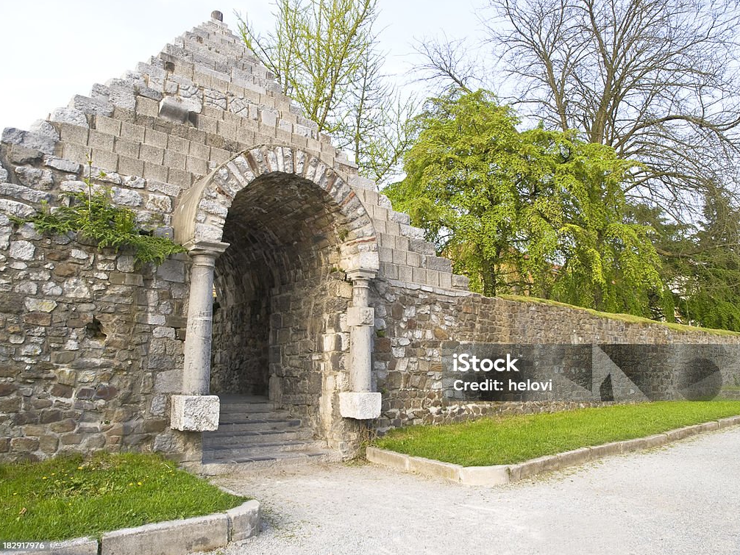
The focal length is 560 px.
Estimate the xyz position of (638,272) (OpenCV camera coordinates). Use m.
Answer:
(7.33, -0.14, 15.36)

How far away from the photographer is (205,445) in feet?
23.0

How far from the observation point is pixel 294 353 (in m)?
8.61

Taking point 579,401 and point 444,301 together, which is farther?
point 579,401

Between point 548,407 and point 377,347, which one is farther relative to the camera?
point 548,407

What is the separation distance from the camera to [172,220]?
649 cm

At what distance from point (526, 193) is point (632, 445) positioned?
819 centimetres

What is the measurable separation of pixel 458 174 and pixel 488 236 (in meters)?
1.91

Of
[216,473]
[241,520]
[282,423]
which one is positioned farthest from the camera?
[282,423]

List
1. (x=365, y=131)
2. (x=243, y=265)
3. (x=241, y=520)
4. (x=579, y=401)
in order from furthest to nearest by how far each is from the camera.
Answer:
(x=365, y=131)
(x=579, y=401)
(x=243, y=265)
(x=241, y=520)

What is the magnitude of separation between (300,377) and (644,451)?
16.8 feet

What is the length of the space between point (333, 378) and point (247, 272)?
339cm

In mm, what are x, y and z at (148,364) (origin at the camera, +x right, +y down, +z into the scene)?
(-2352, 931, 5961)

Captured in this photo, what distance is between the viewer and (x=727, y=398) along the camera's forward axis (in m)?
16.5

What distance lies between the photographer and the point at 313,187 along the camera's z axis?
23.9 feet

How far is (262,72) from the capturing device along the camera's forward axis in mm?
8760

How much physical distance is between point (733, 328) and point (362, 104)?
1574cm

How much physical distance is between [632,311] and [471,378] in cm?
1072

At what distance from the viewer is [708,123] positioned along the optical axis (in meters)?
18.3

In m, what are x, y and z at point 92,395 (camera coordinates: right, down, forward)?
(-2.77, 1.17, 5.58)

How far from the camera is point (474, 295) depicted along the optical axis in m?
9.91

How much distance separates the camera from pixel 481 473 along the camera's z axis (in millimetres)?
5987

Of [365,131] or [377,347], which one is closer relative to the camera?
[377,347]
